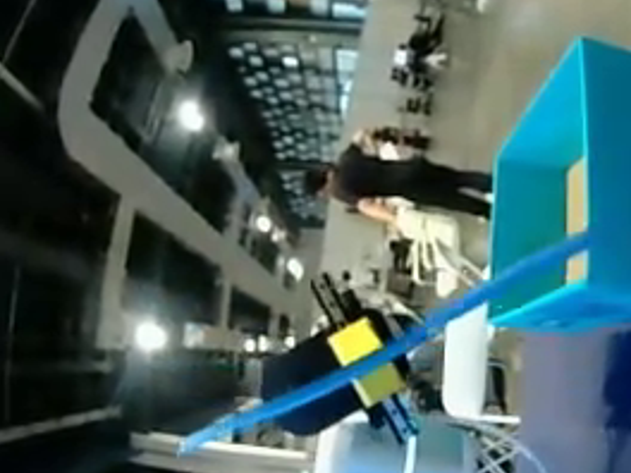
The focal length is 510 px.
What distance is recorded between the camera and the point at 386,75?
7428 mm

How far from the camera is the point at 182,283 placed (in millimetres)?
7515

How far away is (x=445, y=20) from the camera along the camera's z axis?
674.9cm

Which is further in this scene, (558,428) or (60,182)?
(60,182)

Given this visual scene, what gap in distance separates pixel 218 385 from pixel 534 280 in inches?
285.47

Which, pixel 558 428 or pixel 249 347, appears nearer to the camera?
pixel 558 428

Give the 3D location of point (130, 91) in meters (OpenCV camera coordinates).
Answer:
(-2.529, -1.913, 6.159)

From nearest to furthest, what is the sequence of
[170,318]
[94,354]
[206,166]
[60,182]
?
1. [60,182]
2. [94,354]
3. [170,318]
4. [206,166]

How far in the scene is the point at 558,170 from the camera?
81.0 cm

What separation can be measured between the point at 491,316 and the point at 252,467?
609.1 cm

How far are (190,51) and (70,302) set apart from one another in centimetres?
381.6

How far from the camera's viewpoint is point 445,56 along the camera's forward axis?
6995mm

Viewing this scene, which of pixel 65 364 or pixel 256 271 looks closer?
pixel 65 364

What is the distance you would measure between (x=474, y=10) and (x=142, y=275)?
582.7 cm

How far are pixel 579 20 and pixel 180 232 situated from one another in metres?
6.156

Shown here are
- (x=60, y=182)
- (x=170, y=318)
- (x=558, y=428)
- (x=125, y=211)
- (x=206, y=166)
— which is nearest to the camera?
(x=558, y=428)

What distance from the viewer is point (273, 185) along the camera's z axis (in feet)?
27.461

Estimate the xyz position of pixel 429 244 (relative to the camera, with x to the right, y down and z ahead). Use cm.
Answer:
(69.0, 4.9, 301.8)

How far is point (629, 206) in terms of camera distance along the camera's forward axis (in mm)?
424

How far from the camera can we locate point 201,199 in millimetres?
7836

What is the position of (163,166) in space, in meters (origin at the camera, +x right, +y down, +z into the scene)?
(-2.229, -1.046, 7.029)

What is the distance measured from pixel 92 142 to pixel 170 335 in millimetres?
3090

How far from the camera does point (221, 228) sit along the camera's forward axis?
8.210 meters
